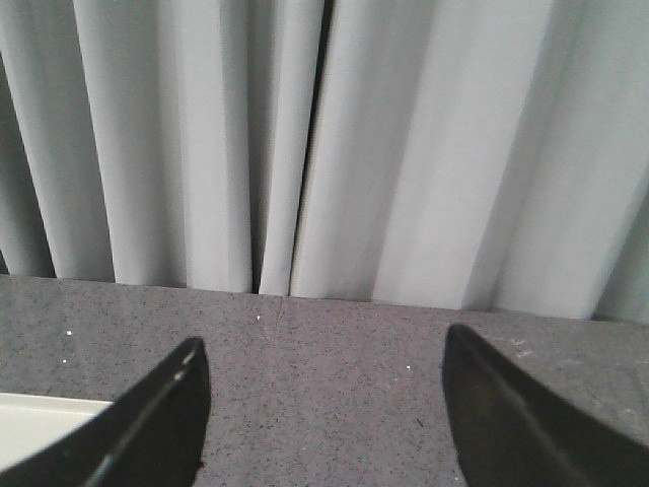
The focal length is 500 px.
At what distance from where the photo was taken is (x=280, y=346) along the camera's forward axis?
60.3 cm

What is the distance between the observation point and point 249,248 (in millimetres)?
660

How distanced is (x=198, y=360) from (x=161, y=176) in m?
0.574

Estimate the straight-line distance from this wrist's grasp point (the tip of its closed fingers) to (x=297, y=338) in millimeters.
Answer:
511

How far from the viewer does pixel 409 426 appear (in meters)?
0.515

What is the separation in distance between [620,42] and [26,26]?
62.8cm

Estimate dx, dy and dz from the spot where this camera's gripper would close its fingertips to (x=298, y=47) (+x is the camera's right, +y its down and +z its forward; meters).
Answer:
(-0.026, -0.219, 0.393)

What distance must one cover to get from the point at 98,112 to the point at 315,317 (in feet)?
1.159

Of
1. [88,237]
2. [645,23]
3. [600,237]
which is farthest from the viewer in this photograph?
[88,237]

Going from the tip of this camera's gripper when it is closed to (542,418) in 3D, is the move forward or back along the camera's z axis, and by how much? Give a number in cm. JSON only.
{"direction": "back", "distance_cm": 4.2}

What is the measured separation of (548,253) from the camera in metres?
0.672

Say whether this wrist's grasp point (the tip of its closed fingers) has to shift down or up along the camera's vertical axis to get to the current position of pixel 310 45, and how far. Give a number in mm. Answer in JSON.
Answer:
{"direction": "up", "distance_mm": 222}

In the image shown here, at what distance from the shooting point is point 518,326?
2.174 feet

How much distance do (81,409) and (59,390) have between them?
4.6cm

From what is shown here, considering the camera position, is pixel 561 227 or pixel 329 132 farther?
pixel 561 227

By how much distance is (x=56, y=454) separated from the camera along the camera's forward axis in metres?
0.070

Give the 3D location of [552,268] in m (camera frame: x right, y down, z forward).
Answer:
(0.312, 0.049, 0.680)

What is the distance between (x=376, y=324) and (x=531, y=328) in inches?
8.08

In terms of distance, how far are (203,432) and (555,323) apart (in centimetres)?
66.5

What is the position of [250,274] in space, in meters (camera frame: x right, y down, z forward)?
(-0.097, 0.058, 0.686)

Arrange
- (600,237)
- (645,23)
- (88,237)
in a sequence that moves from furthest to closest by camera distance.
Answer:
(88,237), (600,237), (645,23)

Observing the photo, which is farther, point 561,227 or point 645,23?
point 561,227

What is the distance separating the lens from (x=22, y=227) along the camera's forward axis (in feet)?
2.213

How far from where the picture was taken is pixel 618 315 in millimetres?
716

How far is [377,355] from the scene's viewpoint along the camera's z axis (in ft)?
1.967

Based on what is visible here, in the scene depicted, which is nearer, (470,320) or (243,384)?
(243,384)

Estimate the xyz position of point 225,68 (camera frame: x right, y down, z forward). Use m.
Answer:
(-0.099, -0.169, 0.519)
